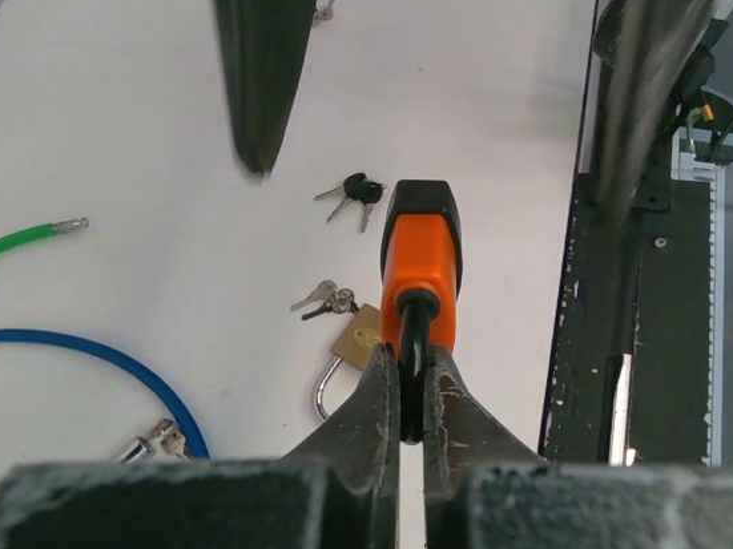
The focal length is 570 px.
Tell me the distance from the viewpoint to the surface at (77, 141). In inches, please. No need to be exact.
25 in.

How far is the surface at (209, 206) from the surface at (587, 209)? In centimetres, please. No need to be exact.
Close to 36 cm.

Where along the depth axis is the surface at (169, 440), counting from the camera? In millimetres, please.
About 475 mm from the camera.

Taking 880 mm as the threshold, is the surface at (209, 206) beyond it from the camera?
nope

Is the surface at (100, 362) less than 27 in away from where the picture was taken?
yep

